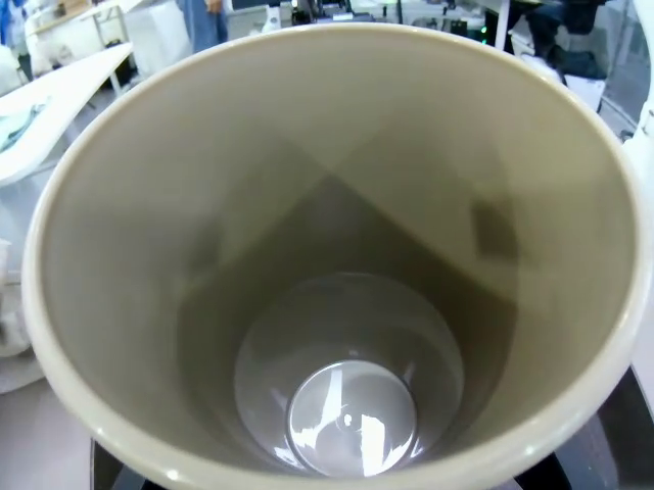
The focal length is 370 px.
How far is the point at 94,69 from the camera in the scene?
0.699m

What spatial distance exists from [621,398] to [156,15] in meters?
3.784

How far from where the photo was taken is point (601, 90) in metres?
1.491

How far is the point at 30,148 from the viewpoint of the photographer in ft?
1.558

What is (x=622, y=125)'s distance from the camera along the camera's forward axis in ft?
6.494

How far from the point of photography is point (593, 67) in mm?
1462

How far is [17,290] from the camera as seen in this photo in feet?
0.763

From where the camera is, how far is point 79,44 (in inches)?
104.06

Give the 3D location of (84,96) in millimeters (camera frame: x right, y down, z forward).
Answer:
(-482, -307, 583)

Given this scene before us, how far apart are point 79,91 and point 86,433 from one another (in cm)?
73.8

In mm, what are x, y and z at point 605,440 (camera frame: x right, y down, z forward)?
(157, 107, 147)

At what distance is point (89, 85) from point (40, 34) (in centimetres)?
347.6

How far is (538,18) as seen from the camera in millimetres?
1609

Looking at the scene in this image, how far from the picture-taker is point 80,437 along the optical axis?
165 millimetres

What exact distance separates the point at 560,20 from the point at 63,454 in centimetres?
253.4

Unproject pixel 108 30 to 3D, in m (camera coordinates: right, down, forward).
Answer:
(-2.035, -2.061, 2.604)
